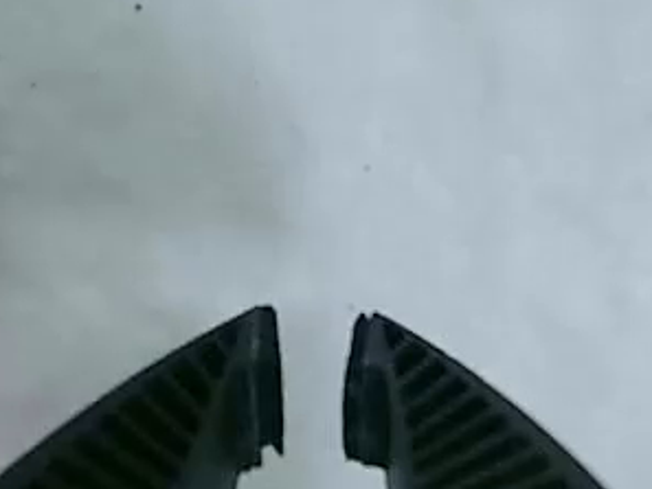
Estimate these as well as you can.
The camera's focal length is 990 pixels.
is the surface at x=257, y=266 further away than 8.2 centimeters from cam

yes

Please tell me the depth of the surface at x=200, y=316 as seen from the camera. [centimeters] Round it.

15

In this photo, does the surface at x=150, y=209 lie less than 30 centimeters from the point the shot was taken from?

yes

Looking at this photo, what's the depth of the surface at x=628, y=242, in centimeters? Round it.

14

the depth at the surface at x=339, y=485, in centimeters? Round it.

16

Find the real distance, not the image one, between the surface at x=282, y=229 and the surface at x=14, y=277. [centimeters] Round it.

4

